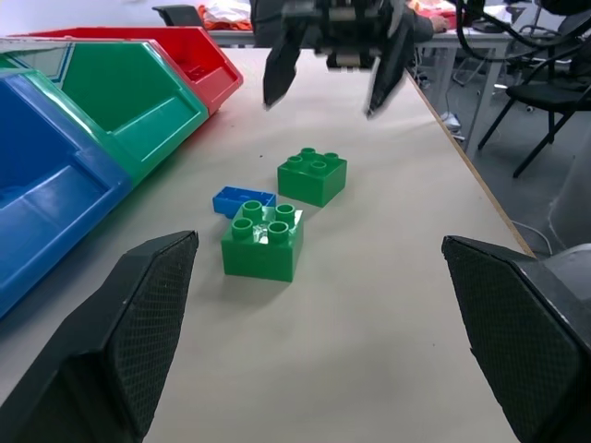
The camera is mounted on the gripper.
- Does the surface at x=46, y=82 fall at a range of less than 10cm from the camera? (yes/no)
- No.
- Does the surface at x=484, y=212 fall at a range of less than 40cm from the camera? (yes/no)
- Yes.
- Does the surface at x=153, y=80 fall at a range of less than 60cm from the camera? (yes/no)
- Yes.
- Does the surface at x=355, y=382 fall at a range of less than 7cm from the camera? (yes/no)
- No.
